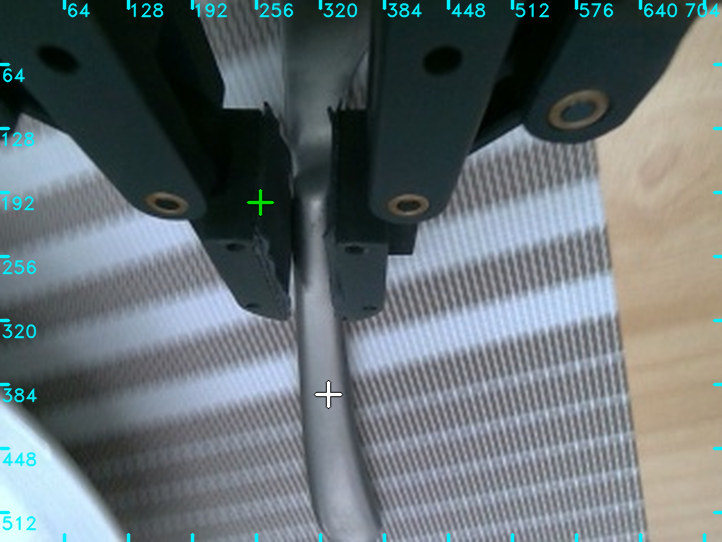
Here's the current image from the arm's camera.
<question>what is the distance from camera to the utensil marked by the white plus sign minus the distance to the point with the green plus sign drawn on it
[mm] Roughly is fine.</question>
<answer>38 millimetres, approximately.</answer>
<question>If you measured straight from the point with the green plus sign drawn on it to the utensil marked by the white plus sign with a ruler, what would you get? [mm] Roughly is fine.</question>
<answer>56 millimetres or so.</answer>
